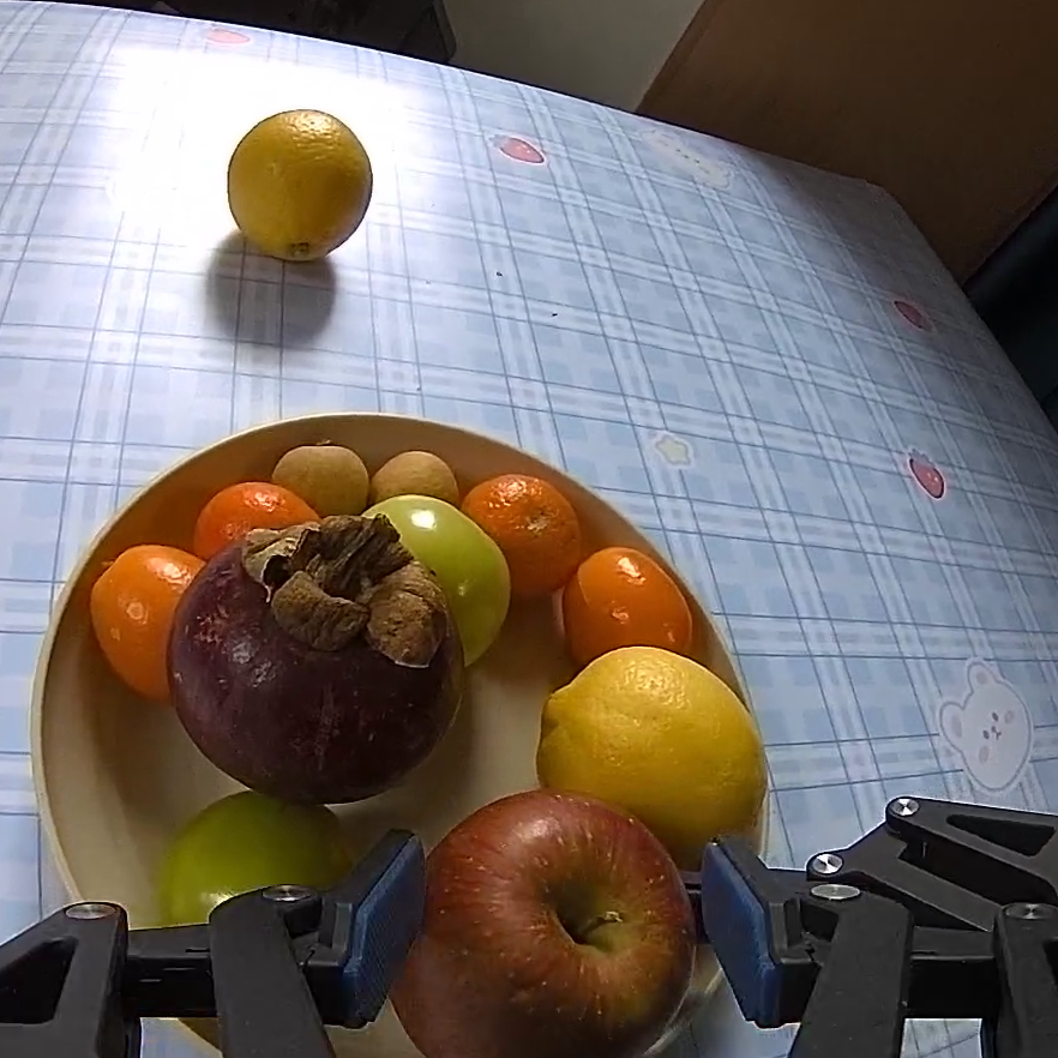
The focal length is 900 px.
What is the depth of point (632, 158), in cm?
44.6
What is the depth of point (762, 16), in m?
0.527
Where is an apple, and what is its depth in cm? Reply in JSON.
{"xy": [475, 578], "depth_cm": 20.5}
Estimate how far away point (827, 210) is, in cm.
52.6
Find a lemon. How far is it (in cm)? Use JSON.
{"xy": [302, 172], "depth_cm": 25.9}
